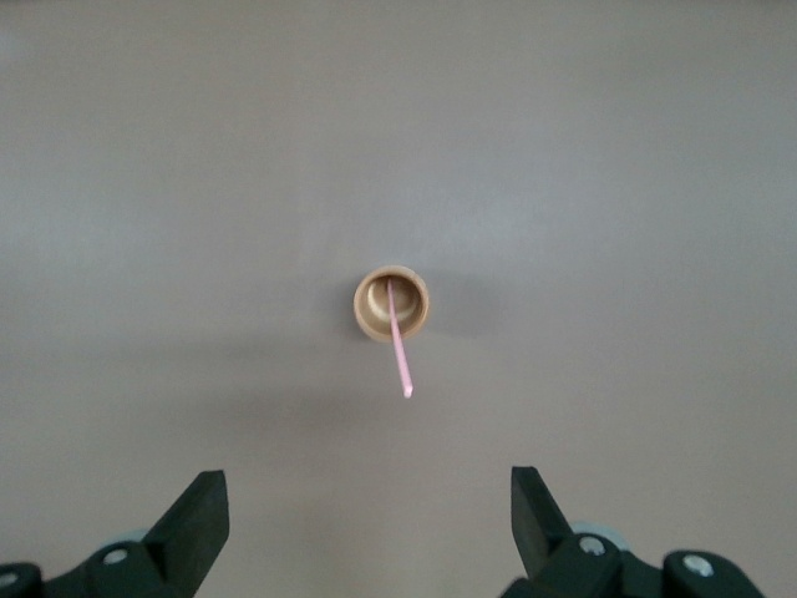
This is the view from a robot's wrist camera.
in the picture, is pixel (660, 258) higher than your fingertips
yes
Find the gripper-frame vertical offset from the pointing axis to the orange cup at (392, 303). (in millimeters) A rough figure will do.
up 9 mm
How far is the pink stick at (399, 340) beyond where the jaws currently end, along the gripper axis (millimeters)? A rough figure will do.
about 368 mm
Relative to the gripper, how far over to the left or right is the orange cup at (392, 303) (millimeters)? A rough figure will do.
right 4 mm
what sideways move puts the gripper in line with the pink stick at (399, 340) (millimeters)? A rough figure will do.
right 11 mm
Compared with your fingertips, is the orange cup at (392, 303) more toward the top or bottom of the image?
top
